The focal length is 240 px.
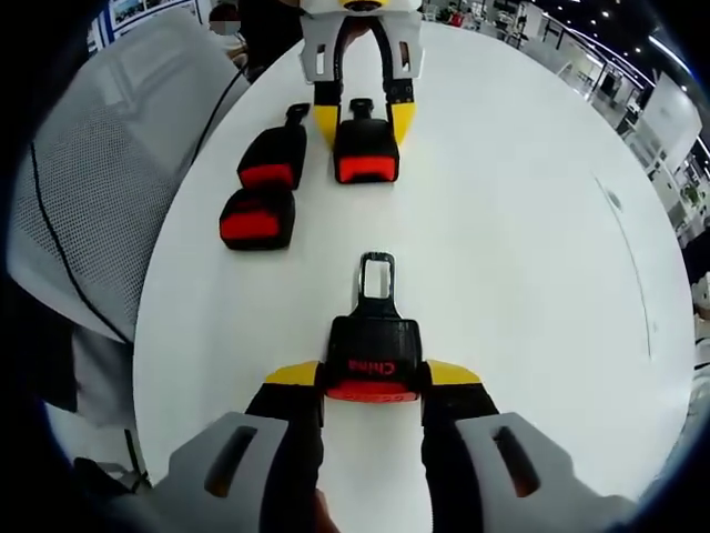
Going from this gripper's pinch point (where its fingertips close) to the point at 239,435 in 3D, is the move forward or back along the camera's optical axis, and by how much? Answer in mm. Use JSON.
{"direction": "back", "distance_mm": 76}

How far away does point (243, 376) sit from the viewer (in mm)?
126

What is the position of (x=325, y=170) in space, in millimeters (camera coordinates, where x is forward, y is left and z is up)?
(202, 34, 87)

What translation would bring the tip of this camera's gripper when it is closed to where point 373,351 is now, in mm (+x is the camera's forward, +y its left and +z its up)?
(-8, -1, 17)

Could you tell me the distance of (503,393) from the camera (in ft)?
0.40

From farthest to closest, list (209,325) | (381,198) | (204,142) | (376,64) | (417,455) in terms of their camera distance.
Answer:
(376,64), (204,142), (381,198), (209,325), (417,455)

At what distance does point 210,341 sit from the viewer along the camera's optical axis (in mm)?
134

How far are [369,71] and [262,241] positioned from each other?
378 mm

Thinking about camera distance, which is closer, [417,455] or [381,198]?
[417,455]

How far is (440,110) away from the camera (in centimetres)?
26.1

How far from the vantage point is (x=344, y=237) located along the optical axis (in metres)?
0.17

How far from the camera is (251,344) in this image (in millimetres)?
136

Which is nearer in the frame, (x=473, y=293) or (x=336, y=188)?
(x=473, y=293)

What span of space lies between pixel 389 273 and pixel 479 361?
3.39 inches

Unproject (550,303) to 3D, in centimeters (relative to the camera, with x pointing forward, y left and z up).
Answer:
(15.1, -15.9, -3.2)

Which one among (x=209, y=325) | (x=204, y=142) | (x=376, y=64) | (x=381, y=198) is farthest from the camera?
(x=376, y=64)

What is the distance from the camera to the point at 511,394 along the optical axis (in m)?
0.12

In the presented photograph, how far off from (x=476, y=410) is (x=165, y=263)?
0.802 ft

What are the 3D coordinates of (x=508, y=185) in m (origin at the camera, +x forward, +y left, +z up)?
(0.205, -0.155, 0.085)

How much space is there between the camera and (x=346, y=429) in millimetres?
116

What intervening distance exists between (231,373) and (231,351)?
0.01 meters

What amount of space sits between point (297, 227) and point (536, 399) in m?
0.23

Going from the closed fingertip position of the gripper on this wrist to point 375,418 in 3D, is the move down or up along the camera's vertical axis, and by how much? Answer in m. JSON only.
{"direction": "down", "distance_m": 0.029}

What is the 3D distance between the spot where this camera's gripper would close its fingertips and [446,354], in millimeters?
51

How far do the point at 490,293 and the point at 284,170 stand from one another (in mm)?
180

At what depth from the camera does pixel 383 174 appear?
0.18 m
